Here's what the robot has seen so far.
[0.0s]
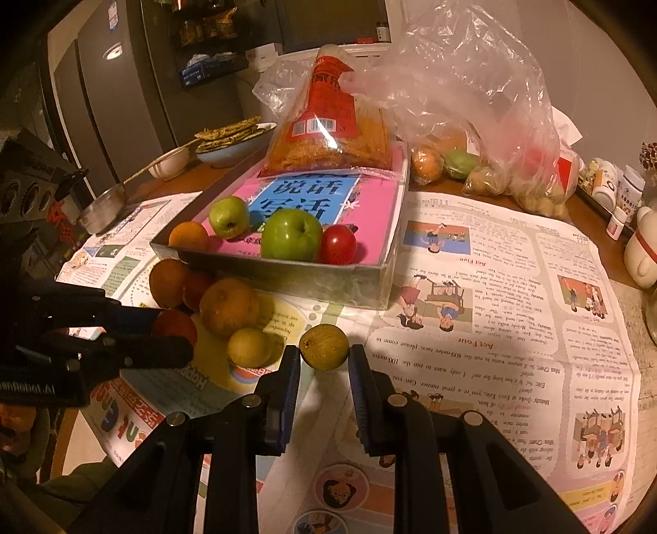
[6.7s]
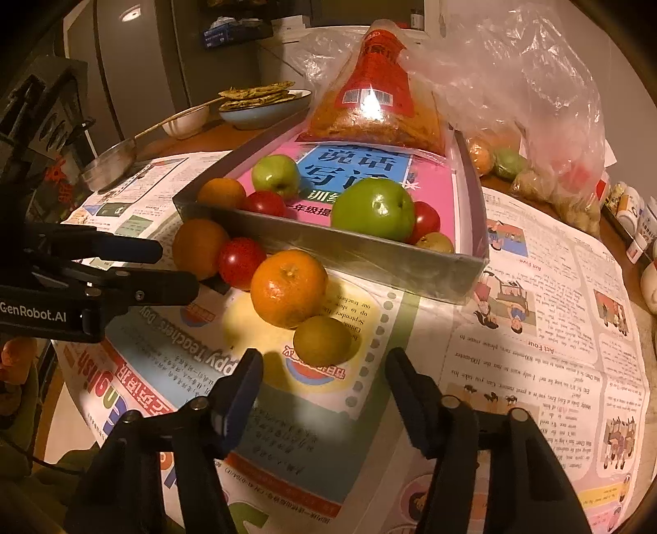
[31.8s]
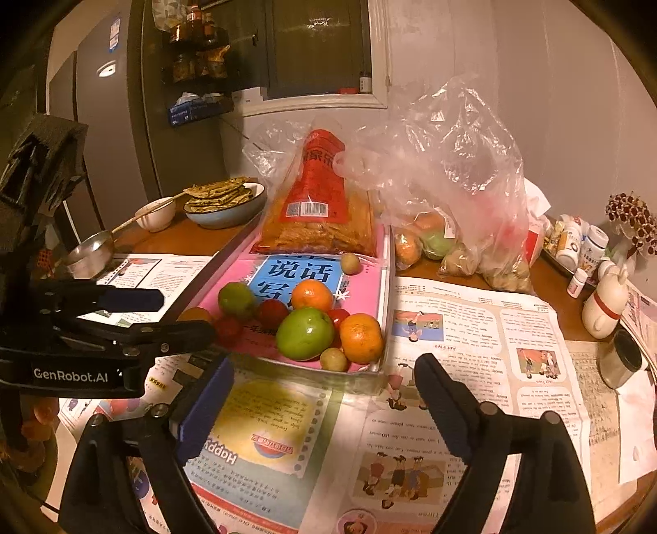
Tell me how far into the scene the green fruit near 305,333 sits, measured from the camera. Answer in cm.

19.5 cm

